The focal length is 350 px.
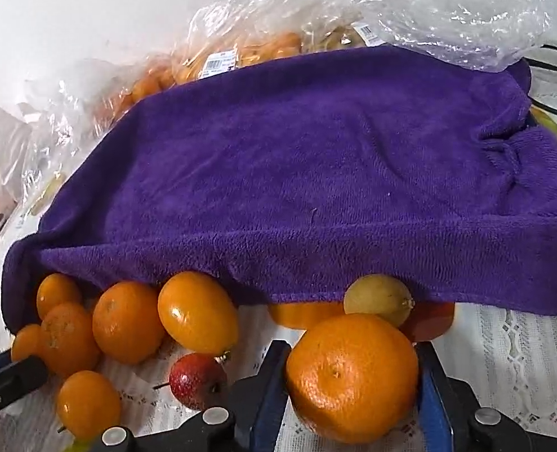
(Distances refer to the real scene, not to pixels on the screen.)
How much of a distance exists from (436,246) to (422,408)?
0.06 m

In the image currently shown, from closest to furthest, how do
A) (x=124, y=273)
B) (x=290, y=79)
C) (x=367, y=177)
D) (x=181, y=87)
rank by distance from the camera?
(x=124, y=273), (x=367, y=177), (x=290, y=79), (x=181, y=87)

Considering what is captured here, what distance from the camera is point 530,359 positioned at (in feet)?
0.32

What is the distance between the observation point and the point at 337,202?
178mm

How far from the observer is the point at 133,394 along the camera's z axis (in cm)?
14.4

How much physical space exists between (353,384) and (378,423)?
0.01 meters

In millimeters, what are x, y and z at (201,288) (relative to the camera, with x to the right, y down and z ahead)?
(-32, 25, 140)

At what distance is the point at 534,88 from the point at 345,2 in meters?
0.20

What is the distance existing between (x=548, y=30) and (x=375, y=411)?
0.28 meters

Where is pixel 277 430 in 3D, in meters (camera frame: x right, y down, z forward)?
(-0.003, 0.056, 0.085)

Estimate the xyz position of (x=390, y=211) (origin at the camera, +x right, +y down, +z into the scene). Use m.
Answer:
(0.054, -0.008, 0.163)

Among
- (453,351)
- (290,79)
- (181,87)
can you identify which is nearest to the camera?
(453,351)

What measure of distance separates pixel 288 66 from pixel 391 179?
0.16 m

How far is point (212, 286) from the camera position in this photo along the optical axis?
0.14 metres

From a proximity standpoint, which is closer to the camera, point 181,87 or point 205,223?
point 205,223

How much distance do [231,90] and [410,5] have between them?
0.576 feet

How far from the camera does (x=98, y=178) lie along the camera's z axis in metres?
0.27

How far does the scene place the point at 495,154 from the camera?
16.1 centimetres

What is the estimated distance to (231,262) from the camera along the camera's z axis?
0.14 m

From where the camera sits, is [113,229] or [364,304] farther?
[113,229]

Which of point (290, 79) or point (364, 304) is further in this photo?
point (290, 79)

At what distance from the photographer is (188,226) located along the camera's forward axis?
0.21m

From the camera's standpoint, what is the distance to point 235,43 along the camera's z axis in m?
0.36
